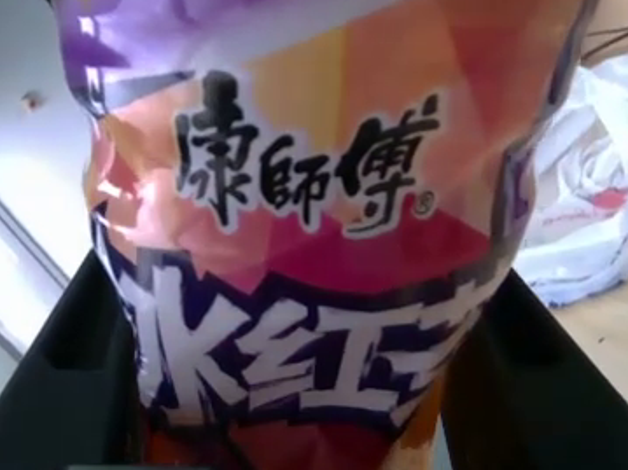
Operator: Tell me which of pixel [627, 247] and pixel [244, 306] sits nearer to the lens.
Robot: Pixel [244, 306].
Operator: Please determine how far apart pixel [599, 98] and pixel [219, 357] are. No need to be exact.
Robot: Approx. 0.59 m.
Operator: Which has the lower depth value, pixel [506, 465] or pixel [599, 98]?
Robot: Pixel [506, 465].
Operator: how far away is pixel [219, 357] from the camera in this shot
No need to be exact.
Robot: Approx. 0.07 m.
